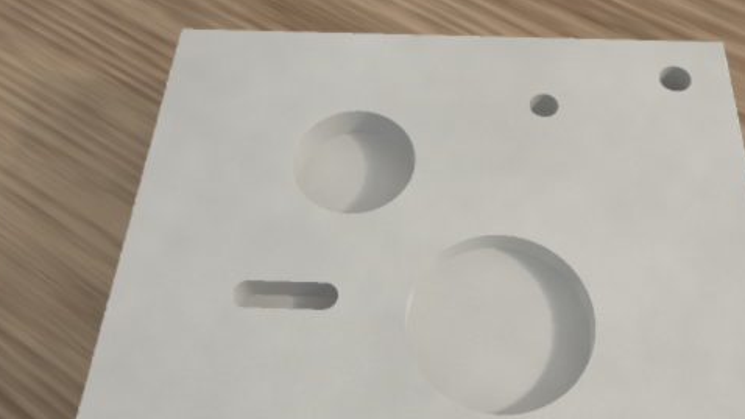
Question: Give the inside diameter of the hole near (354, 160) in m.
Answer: about 0.04 meters

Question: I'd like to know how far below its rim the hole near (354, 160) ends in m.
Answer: about 0.01 meters

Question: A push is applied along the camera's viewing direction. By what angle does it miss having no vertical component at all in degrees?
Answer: about 60°

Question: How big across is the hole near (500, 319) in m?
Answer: about 0.05 meters

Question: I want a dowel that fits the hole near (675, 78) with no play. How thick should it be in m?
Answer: about 0.01 meters

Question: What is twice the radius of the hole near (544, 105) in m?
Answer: about 0.01 meters

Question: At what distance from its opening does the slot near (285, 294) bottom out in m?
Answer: about 0.01 meters

